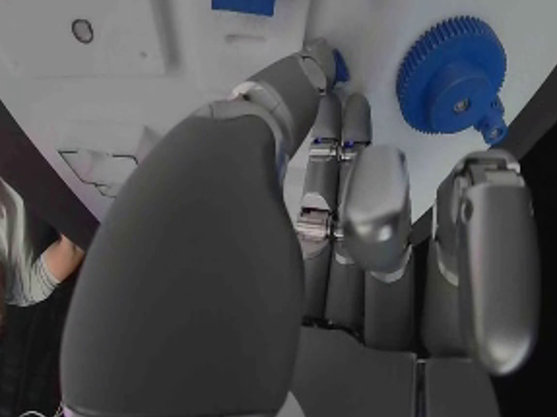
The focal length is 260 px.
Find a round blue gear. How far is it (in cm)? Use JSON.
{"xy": [451, 78], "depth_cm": 10.1}
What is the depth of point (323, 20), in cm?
10.7
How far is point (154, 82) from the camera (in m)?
0.136
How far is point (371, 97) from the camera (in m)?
0.138
